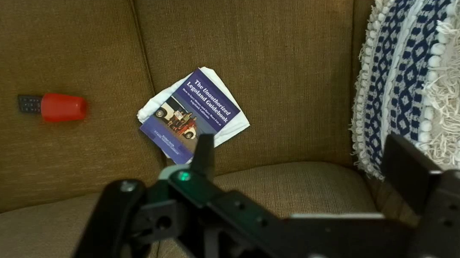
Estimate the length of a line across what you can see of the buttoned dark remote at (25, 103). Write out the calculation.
Actual span ≈ 6.4 cm
Edges: (17, 103), (41, 105)
Span in pixels = √((41 - 17)² + (105 - 103)²) = 24 px
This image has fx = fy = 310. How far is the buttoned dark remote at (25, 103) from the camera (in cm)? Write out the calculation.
Distance from the camera = focal length · actual span / span in pixels = 310 · 6.4 / 24 = 82.7 cm
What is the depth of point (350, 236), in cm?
8.8
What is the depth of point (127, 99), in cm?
82.3
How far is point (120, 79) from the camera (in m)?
0.814
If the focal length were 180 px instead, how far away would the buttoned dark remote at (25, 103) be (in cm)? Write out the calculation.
Distance from the camera = focal length · actual span / span in pixels = 180 · 6.4 / 24 = 48.0 cm
